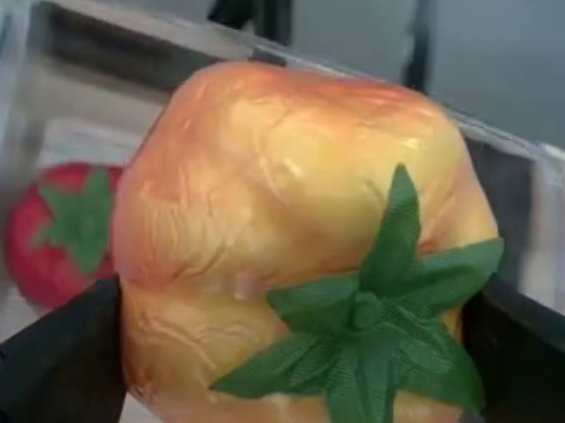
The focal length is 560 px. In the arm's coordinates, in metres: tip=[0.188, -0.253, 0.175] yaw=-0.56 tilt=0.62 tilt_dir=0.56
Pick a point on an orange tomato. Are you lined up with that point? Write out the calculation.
Orange tomato: at (305, 266)
Spot straight below the gripper: (295, 301)
Error right in the picture: about -0.008 m
Error up in the picture: about 0.004 m
Picture right, in the arm's axes = (cos(yaw), sin(yaw)) = (cos(-0.56), sin(-0.56)) = (0.847, -0.531)
Picture up, in the arm's axes = (-sin(yaw), cos(yaw)) = (0.531, 0.847)
Move = error right * picture right + error up * picture up = -0.008 * (0.847, -0.531) + 0.004 * (0.531, 0.847) = (-0.005, 0.008) m
Target = tip + move = (0.188, -0.253) + (-0.005, 0.008) = (0.183, -0.245) m
Length of the move = sqrt((-0.005)^2 + 0.008^2) = 0.009 m
Lined up (within 0.02 m)? 0.009 < 0.02, so yes
